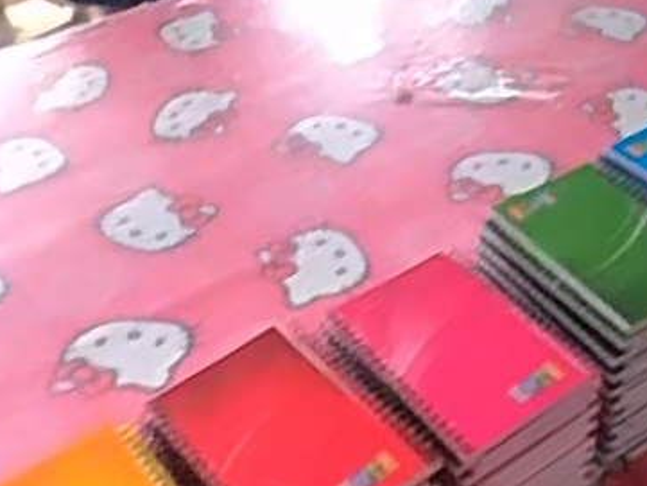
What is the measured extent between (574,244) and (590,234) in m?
0.014

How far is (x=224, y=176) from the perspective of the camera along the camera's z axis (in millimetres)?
894

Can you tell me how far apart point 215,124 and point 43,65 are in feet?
0.751

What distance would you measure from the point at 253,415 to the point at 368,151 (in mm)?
393

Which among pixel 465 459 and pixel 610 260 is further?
pixel 610 260

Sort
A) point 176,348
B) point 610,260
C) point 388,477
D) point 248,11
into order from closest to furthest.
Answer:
1. point 388,477
2. point 610,260
3. point 176,348
4. point 248,11

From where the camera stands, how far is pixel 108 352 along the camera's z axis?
75.6 centimetres

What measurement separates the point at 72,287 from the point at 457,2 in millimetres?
500

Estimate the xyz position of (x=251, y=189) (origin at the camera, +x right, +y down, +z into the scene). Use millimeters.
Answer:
(-56, -43, 879)

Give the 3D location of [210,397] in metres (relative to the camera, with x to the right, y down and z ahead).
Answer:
(-0.055, 0.077, 0.562)

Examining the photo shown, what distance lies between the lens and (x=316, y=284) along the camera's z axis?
2.564 ft

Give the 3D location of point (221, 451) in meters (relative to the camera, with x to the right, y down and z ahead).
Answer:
(-0.048, 0.099, 0.539)

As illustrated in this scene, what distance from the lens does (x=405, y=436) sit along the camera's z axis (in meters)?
0.536

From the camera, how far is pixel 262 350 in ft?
1.917

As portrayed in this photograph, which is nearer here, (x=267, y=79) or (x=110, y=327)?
(x=110, y=327)

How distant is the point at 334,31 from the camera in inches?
42.45

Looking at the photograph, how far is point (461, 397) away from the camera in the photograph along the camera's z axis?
1.793ft

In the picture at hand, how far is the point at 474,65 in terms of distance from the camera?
0.985m

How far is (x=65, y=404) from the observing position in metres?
0.725

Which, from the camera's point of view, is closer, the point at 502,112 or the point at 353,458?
the point at 353,458

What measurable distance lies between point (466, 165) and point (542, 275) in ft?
0.905

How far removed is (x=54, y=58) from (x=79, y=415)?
0.495 metres

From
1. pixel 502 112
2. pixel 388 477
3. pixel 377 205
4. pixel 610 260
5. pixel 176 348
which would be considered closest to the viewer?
pixel 388 477
